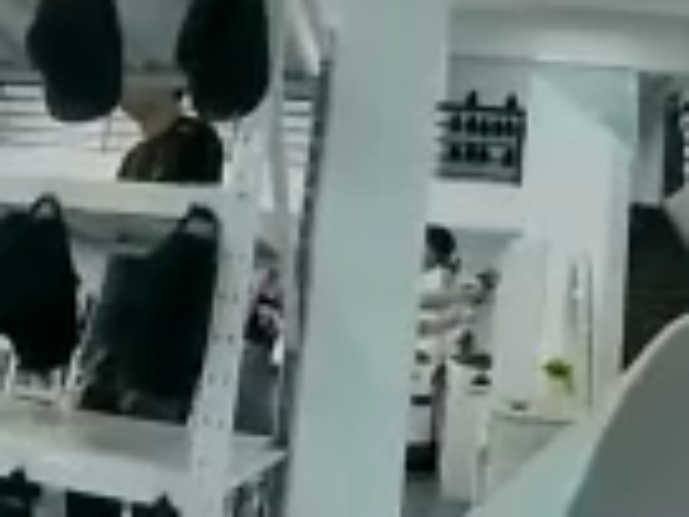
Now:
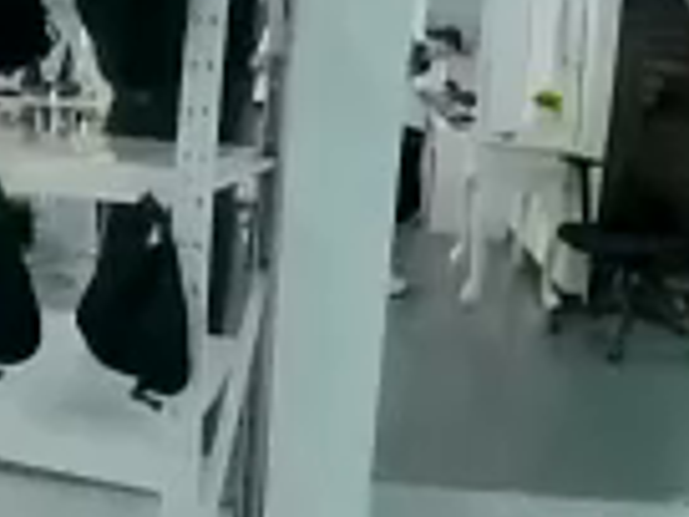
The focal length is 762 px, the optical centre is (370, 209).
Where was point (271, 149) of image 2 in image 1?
[281, 442]
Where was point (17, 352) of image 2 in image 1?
out of view
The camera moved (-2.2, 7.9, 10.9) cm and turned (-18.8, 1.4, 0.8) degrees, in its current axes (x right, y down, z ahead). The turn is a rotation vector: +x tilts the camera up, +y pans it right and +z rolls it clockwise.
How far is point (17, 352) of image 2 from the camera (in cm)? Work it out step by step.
Match in image 1: out of view, so can't triangulate
Depth ~ 101.7 cm
